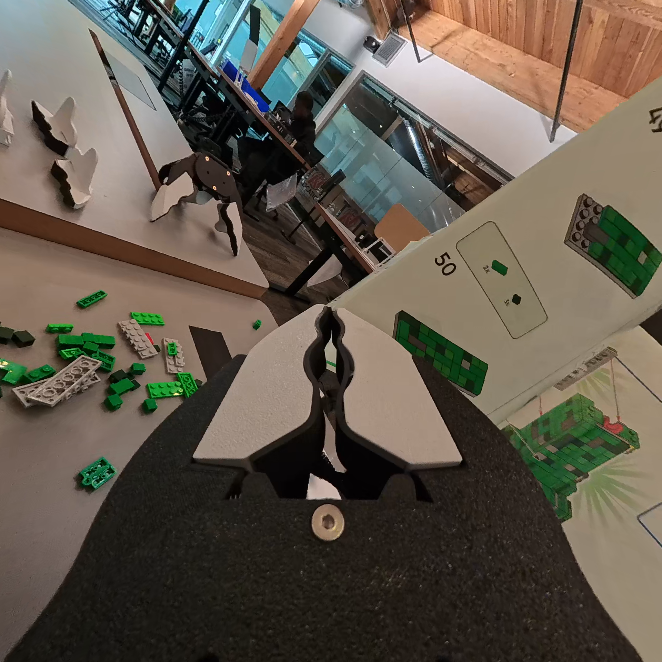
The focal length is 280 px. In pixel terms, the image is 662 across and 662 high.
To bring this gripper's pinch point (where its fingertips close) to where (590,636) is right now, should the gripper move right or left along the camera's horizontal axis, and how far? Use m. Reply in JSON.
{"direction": "right", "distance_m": 0.037}

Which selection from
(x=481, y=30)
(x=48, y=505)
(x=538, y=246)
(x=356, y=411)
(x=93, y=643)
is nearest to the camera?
(x=93, y=643)

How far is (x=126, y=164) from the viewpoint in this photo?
0.46 metres

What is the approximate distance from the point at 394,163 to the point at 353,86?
1.83 metres

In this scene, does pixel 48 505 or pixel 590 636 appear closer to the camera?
pixel 590 636

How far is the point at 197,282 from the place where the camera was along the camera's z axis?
43.6 centimetres

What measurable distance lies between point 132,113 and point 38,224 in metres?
0.56

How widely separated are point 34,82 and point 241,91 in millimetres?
2848

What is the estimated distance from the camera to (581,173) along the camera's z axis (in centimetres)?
10.7

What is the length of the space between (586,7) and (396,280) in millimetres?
4253

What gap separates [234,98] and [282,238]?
4.556 feet

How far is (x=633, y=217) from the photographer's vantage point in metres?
0.11

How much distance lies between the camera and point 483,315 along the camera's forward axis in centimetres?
12.9

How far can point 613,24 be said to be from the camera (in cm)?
238.0

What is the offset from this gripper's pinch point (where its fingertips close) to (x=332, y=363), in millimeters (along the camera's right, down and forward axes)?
(1, 27, 6)

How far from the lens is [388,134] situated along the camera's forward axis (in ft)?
14.25

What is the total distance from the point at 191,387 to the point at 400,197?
178.01 inches

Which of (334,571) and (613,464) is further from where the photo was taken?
(613,464)

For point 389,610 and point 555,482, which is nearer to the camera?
point 389,610

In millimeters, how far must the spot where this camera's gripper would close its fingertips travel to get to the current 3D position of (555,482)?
197

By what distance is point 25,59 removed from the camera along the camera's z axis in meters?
0.45

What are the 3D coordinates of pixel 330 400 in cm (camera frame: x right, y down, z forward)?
(-0.1, 13.0, 52.1)

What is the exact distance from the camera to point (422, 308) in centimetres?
13.0

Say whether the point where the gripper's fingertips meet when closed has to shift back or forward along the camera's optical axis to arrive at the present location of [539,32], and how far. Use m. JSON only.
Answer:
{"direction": "forward", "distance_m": 2.809}

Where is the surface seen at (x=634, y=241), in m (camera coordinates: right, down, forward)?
(0.131, -0.039, 0.120)

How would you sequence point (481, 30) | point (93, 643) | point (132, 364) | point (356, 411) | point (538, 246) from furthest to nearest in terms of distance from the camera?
point (481, 30) > point (132, 364) > point (538, 246) > point (356, 411) > point (93, 643)

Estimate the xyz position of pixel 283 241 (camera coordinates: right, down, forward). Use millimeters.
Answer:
(-585, -1108, 3425)
